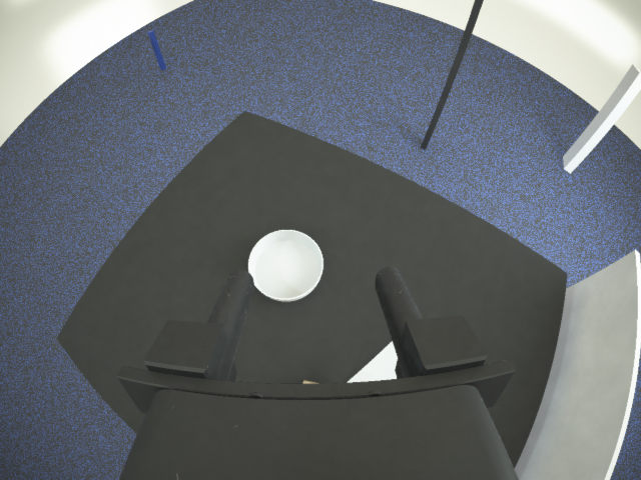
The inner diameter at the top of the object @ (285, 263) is 13 cm.
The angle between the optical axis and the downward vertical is 26°.
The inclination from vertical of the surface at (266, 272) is 90°.
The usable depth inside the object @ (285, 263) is 3 cm.
